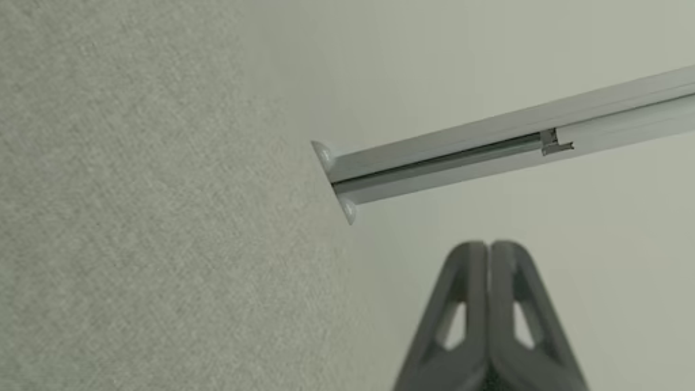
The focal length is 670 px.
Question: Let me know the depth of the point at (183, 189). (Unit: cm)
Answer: Approximately 28.2 centimetres.

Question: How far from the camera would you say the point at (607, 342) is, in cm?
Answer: Roughly 78.0 centimetres from the viewpoint.

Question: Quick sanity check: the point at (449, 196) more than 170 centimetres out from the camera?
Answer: no

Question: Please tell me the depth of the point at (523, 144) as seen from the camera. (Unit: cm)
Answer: The camera is 70.6 centimetres from the point at (523, 144).

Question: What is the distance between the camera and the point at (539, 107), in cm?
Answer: About 68.5 centimetres.

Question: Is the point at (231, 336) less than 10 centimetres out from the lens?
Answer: no

